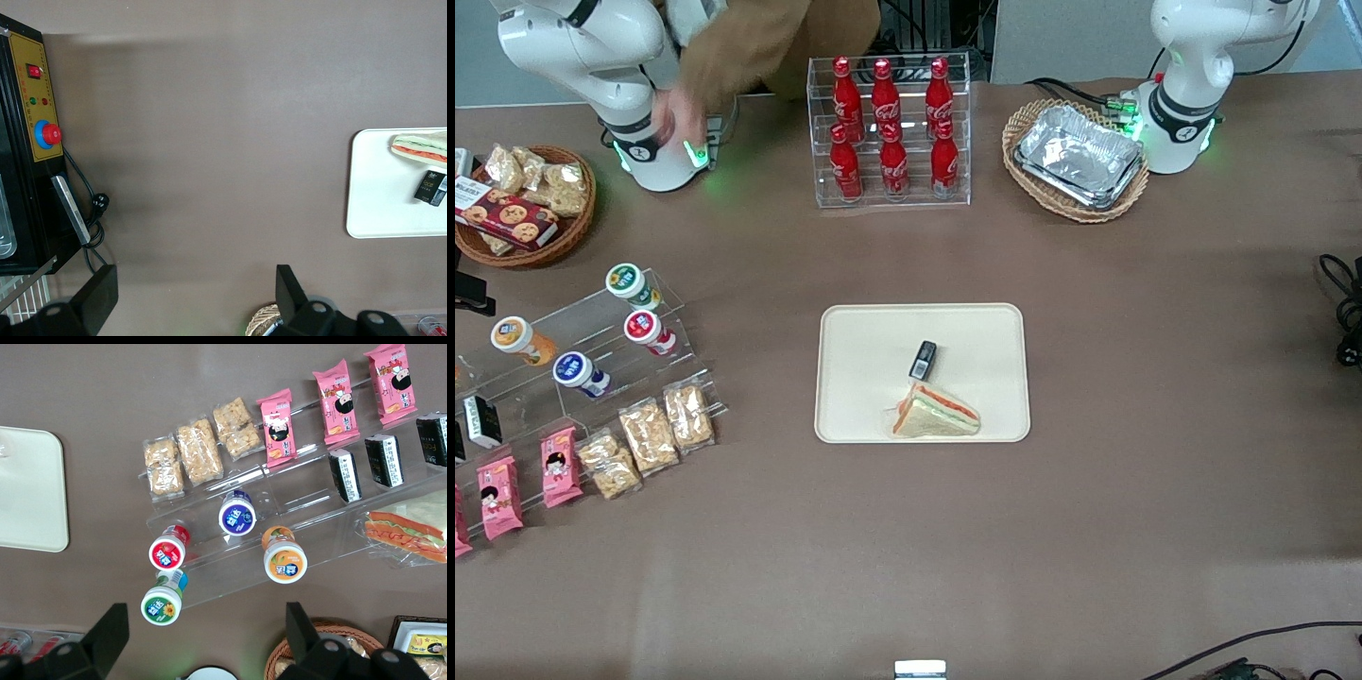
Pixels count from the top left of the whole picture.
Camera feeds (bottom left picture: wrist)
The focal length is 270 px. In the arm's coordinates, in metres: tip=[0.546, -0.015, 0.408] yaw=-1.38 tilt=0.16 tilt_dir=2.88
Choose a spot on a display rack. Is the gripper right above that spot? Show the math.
Display rack: pixel (307, 508)
Where the gripper would land: (231, 503)
Offset right in the image ≈ 0.147 m
Offset up in the image ≈ -0.054 m
Image right, in the arm's axes = (cos(yaw), sin(yaw)) = (cos(-1.38), sin(-1.38)) = (0.190, -0.982)
Image up, in the arm's axes = (-sin(yaw), cos(yaw)) = (0.982, 0.190)
Move = offset right × image right + offset up × image up = 0.147 × (0.190, -0.982) + (-0.054) × (0.982, 0.190) = (-0.025, -0.155) m
Goal = tip + move = (0.546, -0.015) + (-0.025, -0.155) = (0.521, -0.170) m
Length of the move = √((-0.025)² + (-0.155)²) = 0.157 m
Lined up (within 0.02 m)? 0.157 ≥ 0.02, so no
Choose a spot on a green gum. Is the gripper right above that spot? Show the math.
Green gum: pixel (162, 605)
Where the gripper would land: (231, 503)
Offset right in the image ≈ -0.098 m
Offset up in the image ≈ -0.131 m
Image right, in the arm's axes = (cos(yaw), sin(yaw)) = (cos(-1.38), sin(-1.38)) = (0.190, -0.982)
Image up, in the arm's axes = (-sin(yaw), cos(yaw)) = (0.982, 0.190)
Move = offset right × image right + offset up × image up = -0.098 × (0.190, -0.982) + (-0.131) × (0.982, 0.190) = (-0.147, 0.071) m
Goal = tip + move = (0.546, -0.015) + (-0.147, 0.071) = (0.399, 0.056) m
Length of the move = √((-0.147)² + 0.071²) = 0.163 m
Lined up (within 0.02 m)? 0.163 ≥ 0.02, so no
